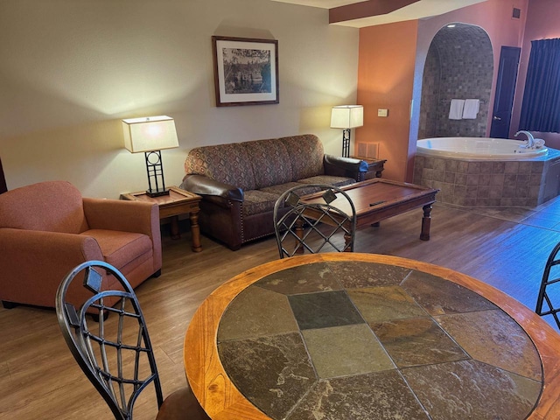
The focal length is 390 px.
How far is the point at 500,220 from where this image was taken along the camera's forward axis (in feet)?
14.5

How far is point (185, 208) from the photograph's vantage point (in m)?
3.49

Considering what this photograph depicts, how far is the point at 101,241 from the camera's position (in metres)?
2.81

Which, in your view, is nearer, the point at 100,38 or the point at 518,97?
the point at 100,38

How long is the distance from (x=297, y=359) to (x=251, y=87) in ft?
12.3

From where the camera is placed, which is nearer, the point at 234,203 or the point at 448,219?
the point at 234,203

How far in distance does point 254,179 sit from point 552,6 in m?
6.03

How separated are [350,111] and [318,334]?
13.4ft

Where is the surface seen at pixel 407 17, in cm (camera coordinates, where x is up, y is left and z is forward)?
(226, -149, 456)

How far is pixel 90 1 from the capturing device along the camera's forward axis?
3.22 meters

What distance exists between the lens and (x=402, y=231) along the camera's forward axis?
4.13m

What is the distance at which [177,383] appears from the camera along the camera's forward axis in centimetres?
203

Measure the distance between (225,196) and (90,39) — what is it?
174 cm

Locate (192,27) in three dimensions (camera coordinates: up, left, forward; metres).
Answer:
(1.80, 0.86, 3.83)

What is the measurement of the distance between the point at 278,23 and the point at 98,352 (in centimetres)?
382

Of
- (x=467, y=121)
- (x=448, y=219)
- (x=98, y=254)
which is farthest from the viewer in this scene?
(x=467, y=121)

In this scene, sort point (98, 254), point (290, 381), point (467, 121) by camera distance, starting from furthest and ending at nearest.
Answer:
point (467, 121) → point (98, 254) → point (290, 381)

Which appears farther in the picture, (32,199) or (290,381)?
(32,199)

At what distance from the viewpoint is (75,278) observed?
2463 millimetres

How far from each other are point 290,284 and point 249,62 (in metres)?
3.36

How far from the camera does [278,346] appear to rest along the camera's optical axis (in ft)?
3.87

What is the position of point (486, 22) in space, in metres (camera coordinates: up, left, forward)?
(2.82, -3.09, 5.83)

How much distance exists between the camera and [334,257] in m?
1.80
